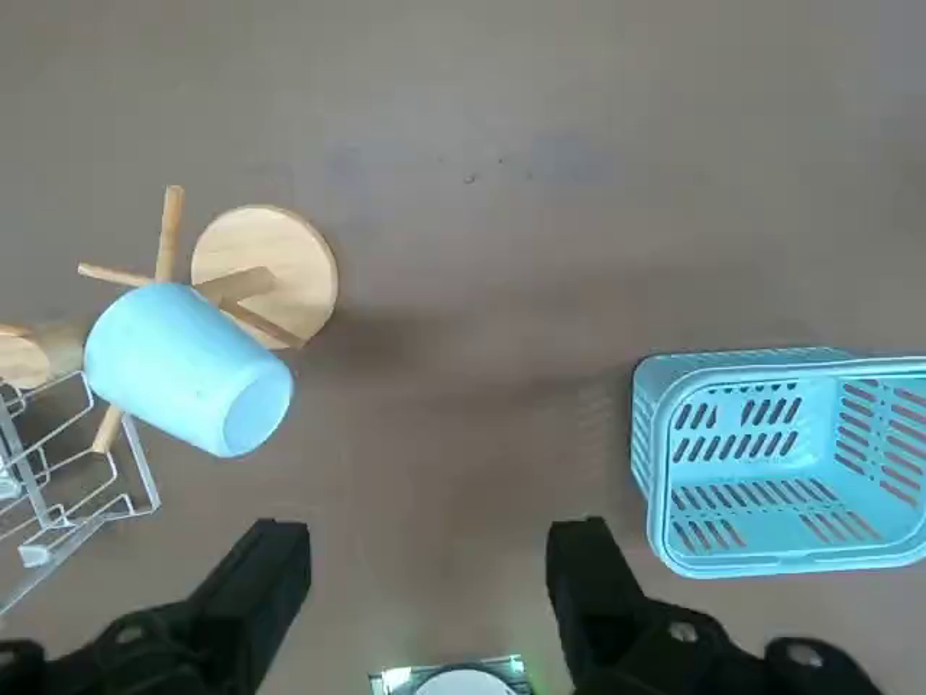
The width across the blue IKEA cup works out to 6.5cm.
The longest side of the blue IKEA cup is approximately 10.1cm.
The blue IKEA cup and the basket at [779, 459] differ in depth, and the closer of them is the blue IKEA cup.
